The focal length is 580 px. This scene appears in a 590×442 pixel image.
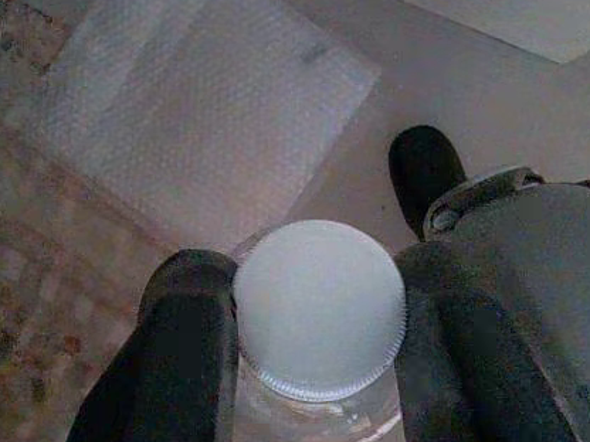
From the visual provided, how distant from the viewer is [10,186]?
0.665 m

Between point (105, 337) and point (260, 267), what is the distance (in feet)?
2.060

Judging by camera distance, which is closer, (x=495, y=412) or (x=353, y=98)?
(x=495, y=412)

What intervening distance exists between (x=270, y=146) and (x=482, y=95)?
22.1 cm

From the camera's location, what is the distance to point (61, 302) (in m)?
0.672

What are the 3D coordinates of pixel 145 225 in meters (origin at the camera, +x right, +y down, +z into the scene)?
(-0.166, 0.006, 0.638)

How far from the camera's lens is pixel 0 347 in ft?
2.274

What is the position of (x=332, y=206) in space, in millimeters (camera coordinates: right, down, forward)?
(39, -15, 612)

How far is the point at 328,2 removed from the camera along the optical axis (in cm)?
59.0

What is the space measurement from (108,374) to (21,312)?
0.693 m

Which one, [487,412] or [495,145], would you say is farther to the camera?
[495,145]

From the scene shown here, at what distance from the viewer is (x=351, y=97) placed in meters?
0.596

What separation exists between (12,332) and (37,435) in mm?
134

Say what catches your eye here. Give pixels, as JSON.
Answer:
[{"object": "clear bottle", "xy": [318, 363]}]

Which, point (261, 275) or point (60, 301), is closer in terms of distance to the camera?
point (261, 275)

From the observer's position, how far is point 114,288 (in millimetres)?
656

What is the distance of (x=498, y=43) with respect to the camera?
586 mm

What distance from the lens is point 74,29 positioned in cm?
62.6
